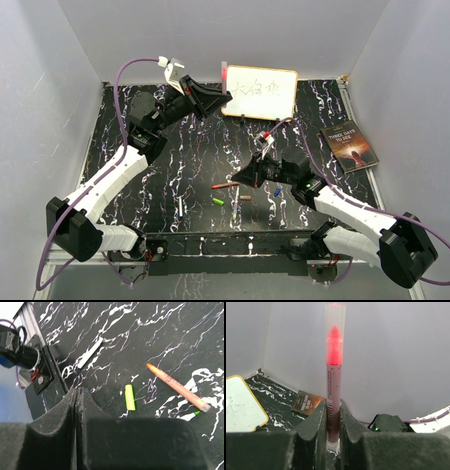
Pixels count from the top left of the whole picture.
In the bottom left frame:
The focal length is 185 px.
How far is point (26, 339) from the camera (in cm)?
60.7
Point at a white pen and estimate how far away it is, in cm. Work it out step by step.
Location: (90, 352)
Edge pixels: (78, 366), (101, 337)
Size in pixels = √((101 − 78)² + (366 − 337)²) = 37 px
Physical size ≈ 8.0 cm
Depth = focal length × physical size / size in pixels = 185 × 8.0 / 37 = 40.0 cm
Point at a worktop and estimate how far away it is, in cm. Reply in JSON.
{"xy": [170, 317], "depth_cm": 29.8}
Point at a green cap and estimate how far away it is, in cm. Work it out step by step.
Location: (129, 397)
Edge pixels: (128, 384), (131, 410)
Size in pixels = √((131 − 128)² + (410 − 384)²) = 26 px
Physical size ≈ 4.0 cm
Depth = focal length × physical size / size in pixels = 185 × 4.0 / 26 = 28.5 cm
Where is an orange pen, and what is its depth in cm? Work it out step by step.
Location: (177, 387)
Edge pixels: (146, 363), (208, 410)
Size in pixels = √((208 − 146)² + (410 − 363)²) = 78 px
Physical size ≈ 10.6 cm
Depth = focal length × physical size / size in pixels = 185 × 10.6 / 78 = 25.1 cm
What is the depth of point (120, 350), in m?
0.34
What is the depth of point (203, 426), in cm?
22.5
